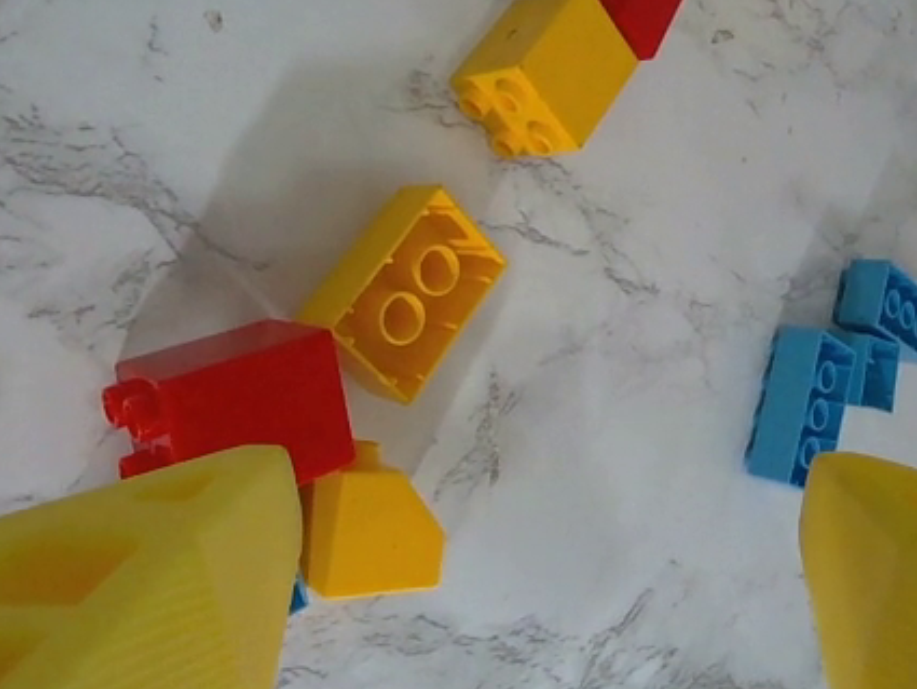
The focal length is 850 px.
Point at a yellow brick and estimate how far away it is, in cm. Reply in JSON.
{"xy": [553, 65], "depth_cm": 23.2}
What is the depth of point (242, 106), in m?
0.207
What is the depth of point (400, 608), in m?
0.237
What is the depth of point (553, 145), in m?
0.243
